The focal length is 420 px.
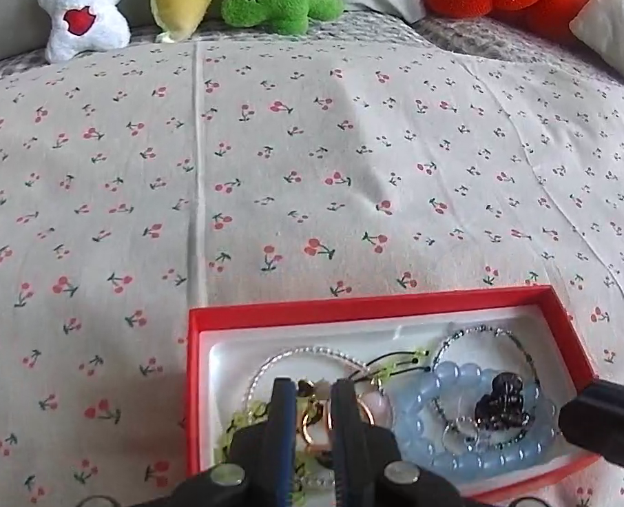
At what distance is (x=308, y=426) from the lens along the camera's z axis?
0.499 ft

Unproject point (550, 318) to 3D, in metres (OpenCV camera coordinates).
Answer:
(0.121, 0.031, 0.189)

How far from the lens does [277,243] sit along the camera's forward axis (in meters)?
0.25

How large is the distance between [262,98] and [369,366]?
0.812 ft

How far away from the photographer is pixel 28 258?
0.23m

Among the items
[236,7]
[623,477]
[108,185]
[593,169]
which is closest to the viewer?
[623,477]

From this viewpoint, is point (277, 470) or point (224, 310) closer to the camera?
point (277, 470)

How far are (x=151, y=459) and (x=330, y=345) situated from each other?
0.10m

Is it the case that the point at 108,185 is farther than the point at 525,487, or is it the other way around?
the point at 108,185

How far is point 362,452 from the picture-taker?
3.29 inches

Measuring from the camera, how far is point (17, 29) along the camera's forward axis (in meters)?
0.43

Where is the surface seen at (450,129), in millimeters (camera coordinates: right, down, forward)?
(124, -113, 355)

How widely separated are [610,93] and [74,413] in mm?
633

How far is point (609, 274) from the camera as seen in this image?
266 mm

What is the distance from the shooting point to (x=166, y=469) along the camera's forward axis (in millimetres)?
166

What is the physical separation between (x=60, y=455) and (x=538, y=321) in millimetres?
245

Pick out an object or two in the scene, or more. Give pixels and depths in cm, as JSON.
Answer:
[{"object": "bed", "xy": [329, 184], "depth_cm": 30.1}]

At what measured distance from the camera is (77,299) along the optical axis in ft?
0.71
